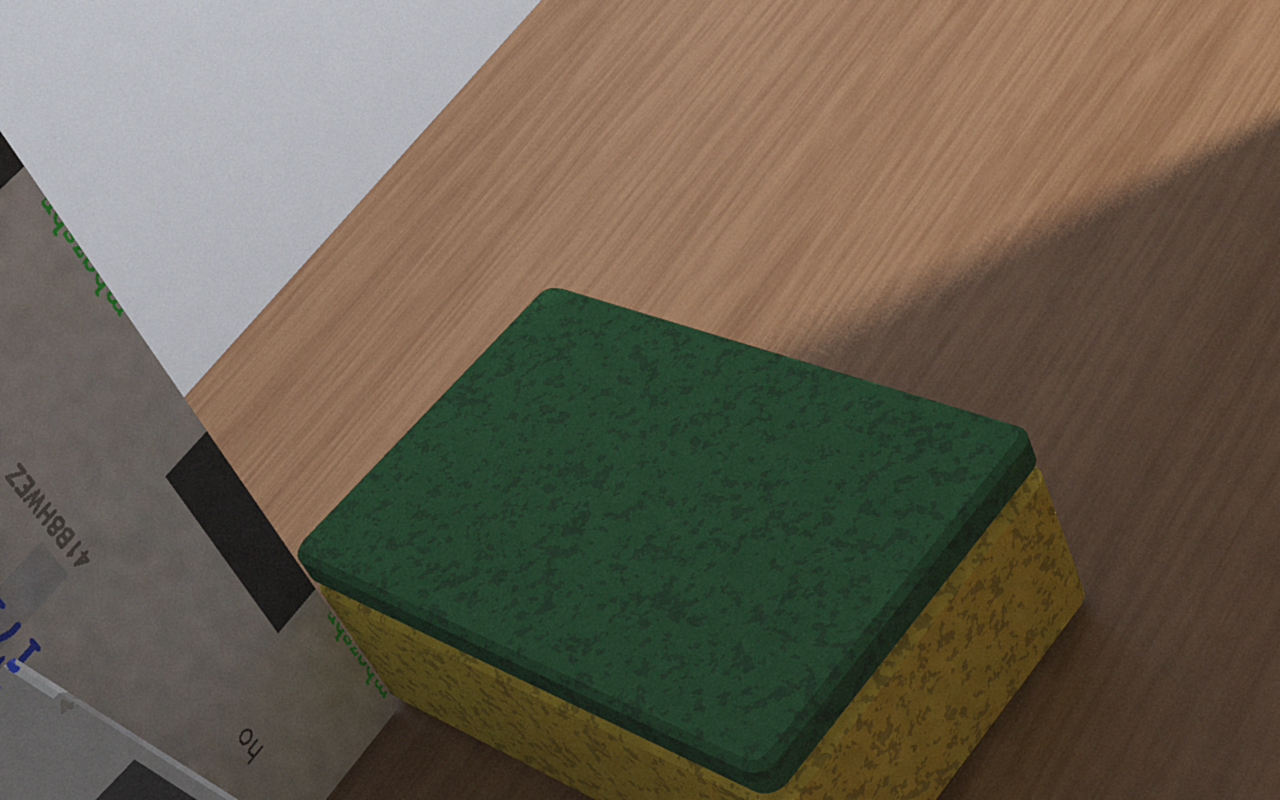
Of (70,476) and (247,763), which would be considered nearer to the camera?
(70,476)

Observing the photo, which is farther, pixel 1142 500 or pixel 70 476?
pixel 1142 500

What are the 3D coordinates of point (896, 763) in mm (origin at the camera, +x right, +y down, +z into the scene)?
(31, 43, 270)

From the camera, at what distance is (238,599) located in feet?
0.978

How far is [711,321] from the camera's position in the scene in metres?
0.364

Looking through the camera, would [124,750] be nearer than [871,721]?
Yes

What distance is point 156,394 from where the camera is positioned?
0.282 m

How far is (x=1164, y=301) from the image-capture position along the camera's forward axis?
329 mm

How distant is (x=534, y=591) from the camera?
28.5 centimetres

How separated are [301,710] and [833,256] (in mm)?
115

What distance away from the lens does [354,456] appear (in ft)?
1.222

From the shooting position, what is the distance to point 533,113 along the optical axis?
16.84 inches

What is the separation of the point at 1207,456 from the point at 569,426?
8.6cm

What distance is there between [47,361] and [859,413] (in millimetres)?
100

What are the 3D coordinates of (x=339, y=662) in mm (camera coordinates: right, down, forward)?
(-42, 36, 315)

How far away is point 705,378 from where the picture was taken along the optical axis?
0.302 metres

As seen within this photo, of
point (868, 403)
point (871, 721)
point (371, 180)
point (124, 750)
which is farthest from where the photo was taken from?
point (371, 180)

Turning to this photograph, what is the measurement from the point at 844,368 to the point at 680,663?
8.9 cm

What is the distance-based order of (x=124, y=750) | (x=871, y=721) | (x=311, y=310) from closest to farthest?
(x=124, y=750) → (x=871, y=721) → (x=311, y=310)

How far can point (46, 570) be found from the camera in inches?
10.78

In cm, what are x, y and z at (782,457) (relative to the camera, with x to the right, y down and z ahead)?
(1.8, 0.7, 28.6)

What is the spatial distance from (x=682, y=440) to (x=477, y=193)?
0.132 m

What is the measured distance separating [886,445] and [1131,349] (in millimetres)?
61
